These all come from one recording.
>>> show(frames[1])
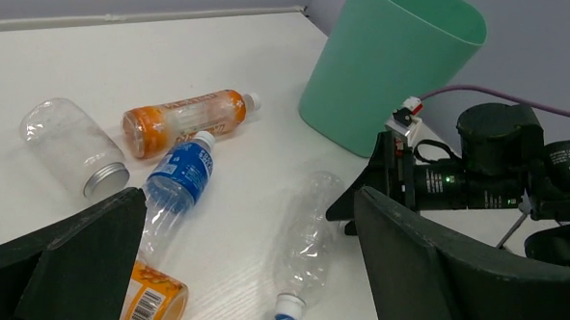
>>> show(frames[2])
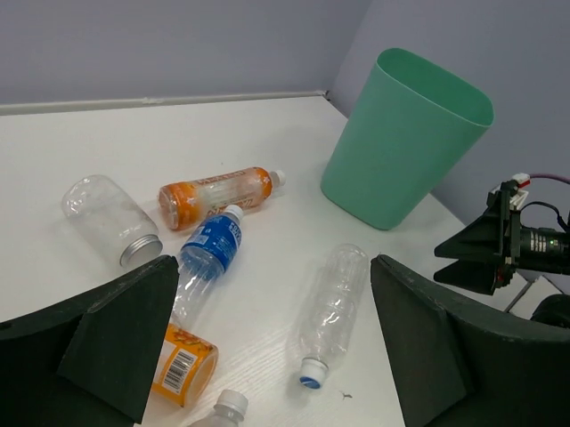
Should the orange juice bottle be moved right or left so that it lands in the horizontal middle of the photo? right
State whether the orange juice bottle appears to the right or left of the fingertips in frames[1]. left
